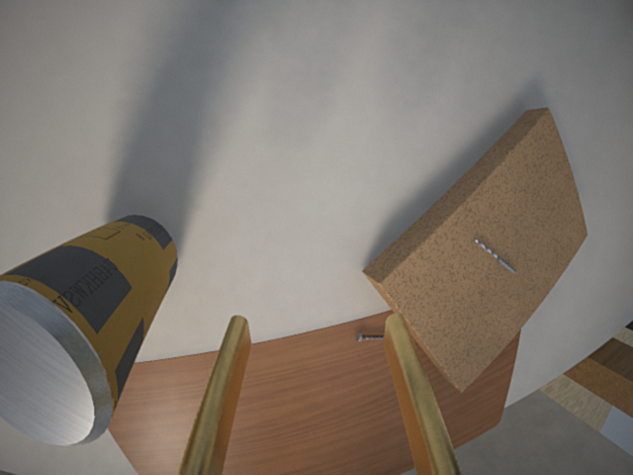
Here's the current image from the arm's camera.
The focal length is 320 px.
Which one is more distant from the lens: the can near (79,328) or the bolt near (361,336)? the bolt
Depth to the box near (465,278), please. 21.1 centimetres
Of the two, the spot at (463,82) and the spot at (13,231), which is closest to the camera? the spot at (13,231)
